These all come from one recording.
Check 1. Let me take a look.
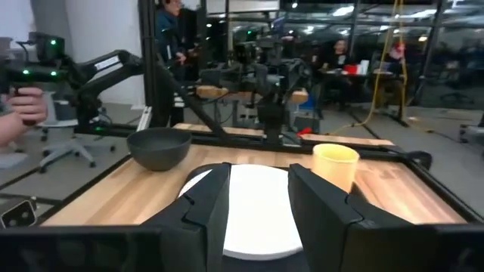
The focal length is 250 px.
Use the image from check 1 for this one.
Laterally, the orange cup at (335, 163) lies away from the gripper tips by 6.8 inches right.
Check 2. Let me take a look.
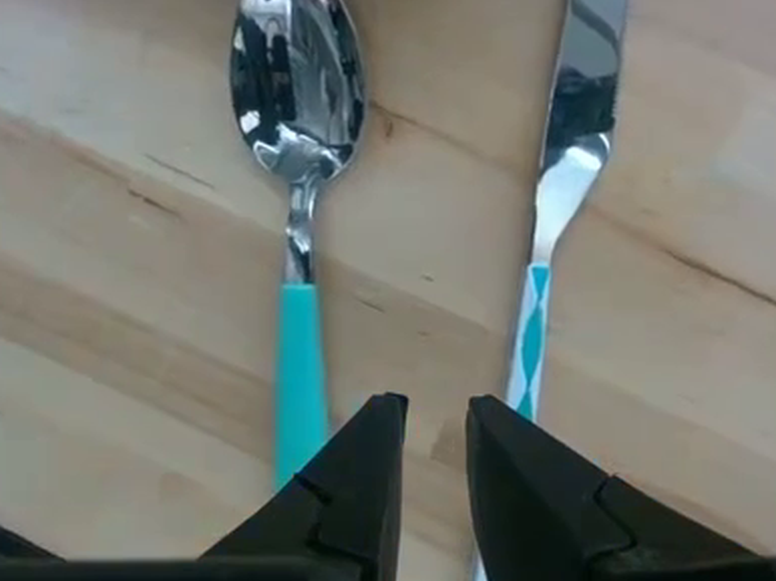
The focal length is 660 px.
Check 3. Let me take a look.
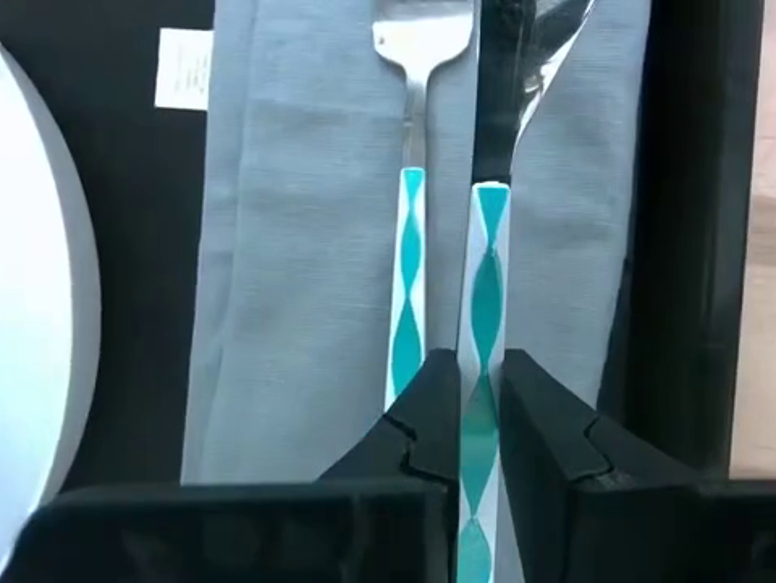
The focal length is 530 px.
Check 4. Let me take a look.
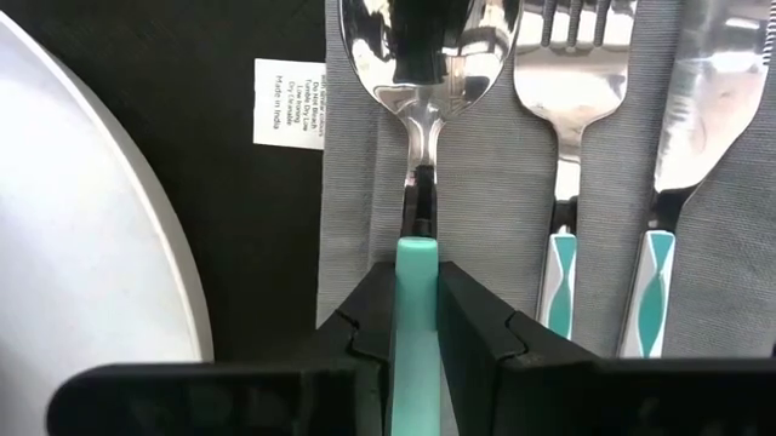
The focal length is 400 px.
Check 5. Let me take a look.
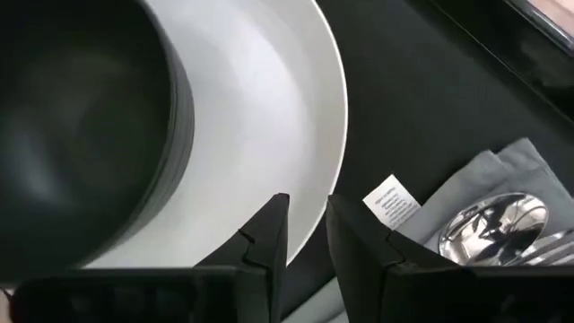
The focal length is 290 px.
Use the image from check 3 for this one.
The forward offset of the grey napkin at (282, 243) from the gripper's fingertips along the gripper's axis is 2.3 inches.
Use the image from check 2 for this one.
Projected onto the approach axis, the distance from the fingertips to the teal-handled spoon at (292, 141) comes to 3.5 inches.
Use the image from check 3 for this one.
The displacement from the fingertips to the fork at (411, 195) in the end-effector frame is 0.7 inches left, 1.1 inches up and 2.2 inches forward.
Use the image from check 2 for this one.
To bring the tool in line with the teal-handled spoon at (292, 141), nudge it left.
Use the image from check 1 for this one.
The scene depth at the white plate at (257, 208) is 17.9 inches.
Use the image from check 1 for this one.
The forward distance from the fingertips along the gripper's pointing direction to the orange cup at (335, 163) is 13.2 inches.
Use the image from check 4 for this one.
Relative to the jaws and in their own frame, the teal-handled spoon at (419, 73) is 0.1 inches left, 2.2 inches up and 0.3 inches forward.
